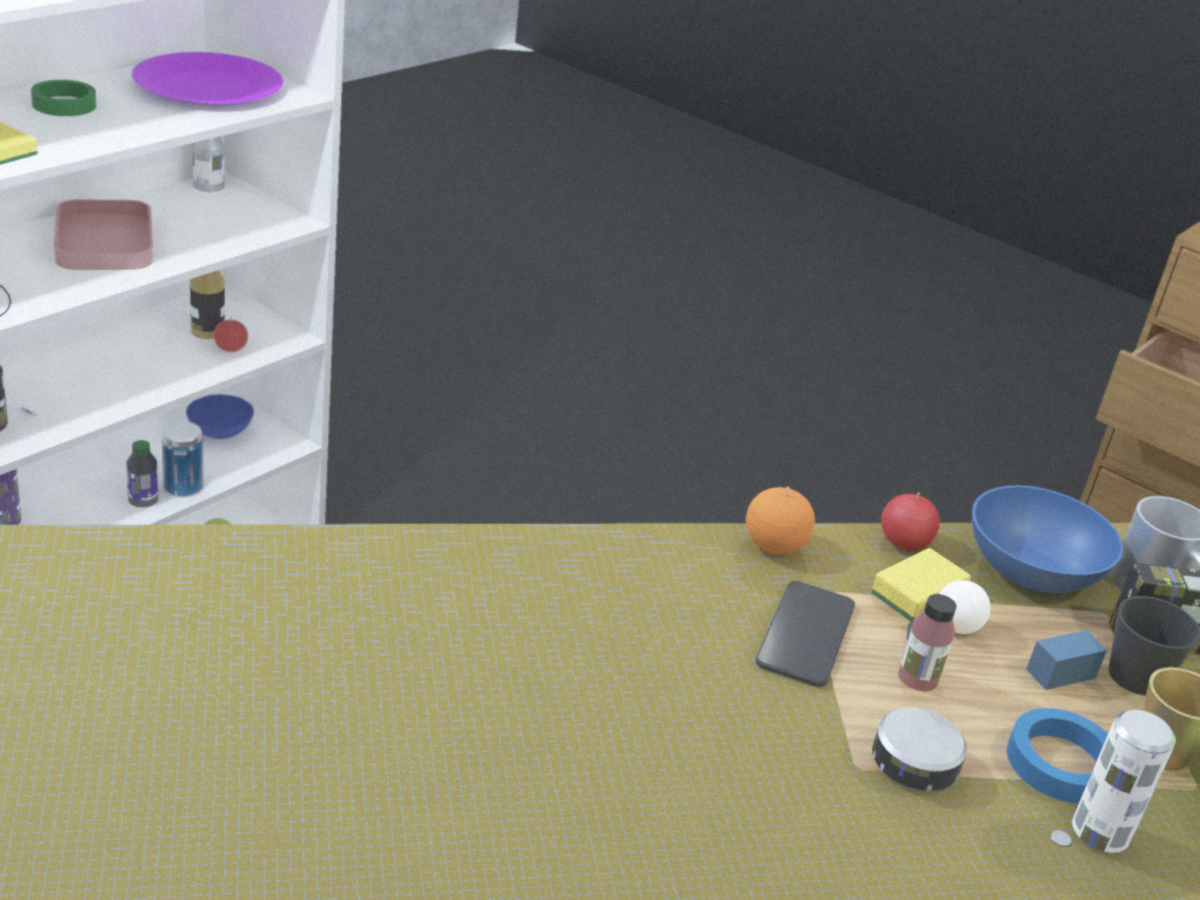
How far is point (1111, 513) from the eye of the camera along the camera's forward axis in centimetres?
303.9

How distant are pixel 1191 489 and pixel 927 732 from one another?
1.709 m

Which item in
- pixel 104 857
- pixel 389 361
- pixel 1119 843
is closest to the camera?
pixel 104 857

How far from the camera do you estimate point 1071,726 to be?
149.1 centimetres

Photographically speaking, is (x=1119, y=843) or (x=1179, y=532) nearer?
(x=1119, y=843)

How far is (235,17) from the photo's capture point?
2586 millimetres

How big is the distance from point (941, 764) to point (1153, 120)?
345.0 centimetres

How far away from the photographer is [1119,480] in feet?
9.849

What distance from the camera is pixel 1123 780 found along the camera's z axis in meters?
1.327

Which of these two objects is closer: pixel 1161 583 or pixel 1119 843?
pixel 1119 843

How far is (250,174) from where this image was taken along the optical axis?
271.1cm

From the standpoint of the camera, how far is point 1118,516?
303.1cm

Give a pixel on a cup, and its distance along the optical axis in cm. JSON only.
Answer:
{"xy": [1143, 653], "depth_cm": 154.1}

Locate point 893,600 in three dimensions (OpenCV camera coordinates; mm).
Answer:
(320, 164, 1641)

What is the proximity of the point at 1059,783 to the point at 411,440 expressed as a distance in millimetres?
2162

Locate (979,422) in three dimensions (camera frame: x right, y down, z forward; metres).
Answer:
(0.953, -0.069, 3.780)

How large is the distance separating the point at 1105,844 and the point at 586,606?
55.5cm

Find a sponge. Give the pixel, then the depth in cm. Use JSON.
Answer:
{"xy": [916, 582], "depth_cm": 164.5}

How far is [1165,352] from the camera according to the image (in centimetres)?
296.8
